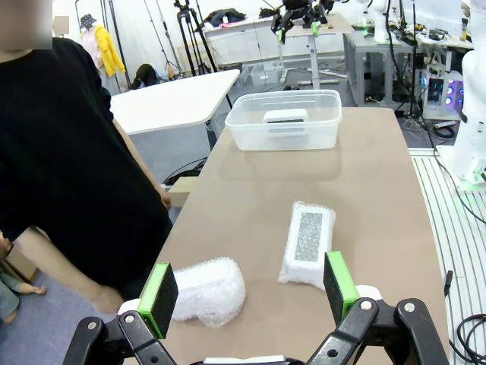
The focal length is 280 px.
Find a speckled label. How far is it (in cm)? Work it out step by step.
Position in the image: (309, 242)
Endpoints: (299, 235), (320, 238)
Size in pixels = √((320 - 299)² + (238 - 235)²) = 21 px
Actual size ≈ 3.9 cm
Depth = focal length × actual size / size in pixels = 280 × 3.9 / 21 = 52.0 cm
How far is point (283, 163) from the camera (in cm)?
74.5
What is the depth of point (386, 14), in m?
1.677
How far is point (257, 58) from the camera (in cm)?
367.0
